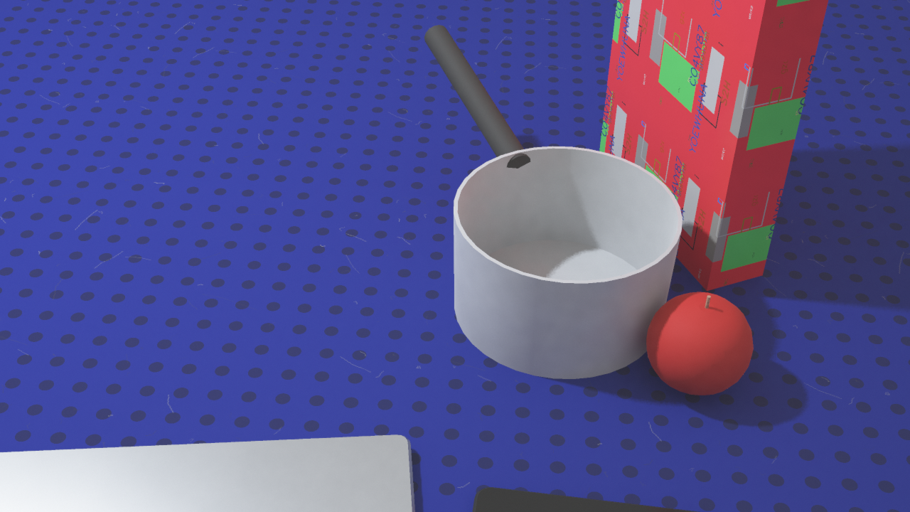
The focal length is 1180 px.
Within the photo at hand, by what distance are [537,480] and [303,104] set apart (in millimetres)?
517

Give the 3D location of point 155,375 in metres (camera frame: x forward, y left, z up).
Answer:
(0.869, 0.221, -0.088)

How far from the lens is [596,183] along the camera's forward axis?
0.955 meters

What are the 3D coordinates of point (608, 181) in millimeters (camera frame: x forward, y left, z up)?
(949, -123, 60)

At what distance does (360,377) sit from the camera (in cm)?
87.2

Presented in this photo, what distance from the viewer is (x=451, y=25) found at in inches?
51.10

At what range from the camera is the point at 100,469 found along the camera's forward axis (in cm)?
78.3

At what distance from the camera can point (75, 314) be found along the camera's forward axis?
91.9 cm

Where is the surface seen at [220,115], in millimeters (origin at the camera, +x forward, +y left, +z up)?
(1146, 228, 136)

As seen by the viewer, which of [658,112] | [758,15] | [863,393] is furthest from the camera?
[658,112]

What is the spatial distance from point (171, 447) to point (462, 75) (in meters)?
0.397

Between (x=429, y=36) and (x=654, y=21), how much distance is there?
20.6 centimetres

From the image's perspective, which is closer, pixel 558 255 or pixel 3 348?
pixel 3 348

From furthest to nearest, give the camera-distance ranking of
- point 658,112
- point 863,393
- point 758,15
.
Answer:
point 658,112 > point 863,393 > point 758,15

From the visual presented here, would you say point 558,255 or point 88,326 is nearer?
point 88,326

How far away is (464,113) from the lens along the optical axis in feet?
3.801

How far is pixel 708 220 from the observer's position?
92.7 cm

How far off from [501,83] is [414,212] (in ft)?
0.775

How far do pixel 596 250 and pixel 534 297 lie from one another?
0.175 metres

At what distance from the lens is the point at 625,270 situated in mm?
968

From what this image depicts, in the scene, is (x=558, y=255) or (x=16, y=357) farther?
(x=558, y=255)

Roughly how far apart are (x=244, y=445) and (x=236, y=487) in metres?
0.036

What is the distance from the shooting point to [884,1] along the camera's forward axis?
136.6cm
